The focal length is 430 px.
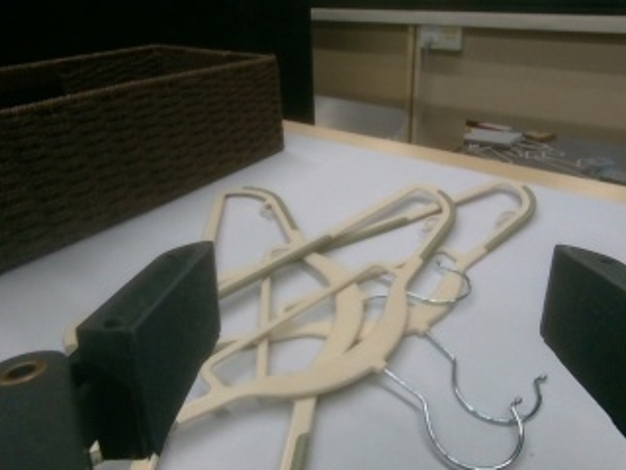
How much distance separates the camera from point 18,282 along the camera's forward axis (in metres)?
0.352

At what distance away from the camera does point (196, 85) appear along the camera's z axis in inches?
17.82

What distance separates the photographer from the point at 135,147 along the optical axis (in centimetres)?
42.2

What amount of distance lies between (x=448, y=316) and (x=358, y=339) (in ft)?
0.214

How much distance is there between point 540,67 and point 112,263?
62.55 inches

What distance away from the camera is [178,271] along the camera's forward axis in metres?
0.082

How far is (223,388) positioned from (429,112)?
1797 millimetres

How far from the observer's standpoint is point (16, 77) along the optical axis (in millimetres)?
534

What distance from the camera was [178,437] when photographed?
223 millimetres

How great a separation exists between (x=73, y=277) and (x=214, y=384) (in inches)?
7.06

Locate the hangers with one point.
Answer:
[339, 294]

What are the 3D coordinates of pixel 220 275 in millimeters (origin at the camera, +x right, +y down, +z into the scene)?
(-73, 32, 344)

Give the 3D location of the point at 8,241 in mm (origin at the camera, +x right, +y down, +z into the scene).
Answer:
(-249, 6, 365)

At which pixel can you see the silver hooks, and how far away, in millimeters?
(476,412), 219 millimeters

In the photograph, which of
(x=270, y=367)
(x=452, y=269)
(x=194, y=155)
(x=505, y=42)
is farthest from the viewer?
(x=505, y=42)

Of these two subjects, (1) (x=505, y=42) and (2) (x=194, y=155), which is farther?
(1) (x=505, y=42)

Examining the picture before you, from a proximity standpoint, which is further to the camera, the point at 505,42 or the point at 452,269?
the point at 505,42

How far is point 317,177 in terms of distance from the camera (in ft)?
1.638

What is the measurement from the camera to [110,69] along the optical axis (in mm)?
617
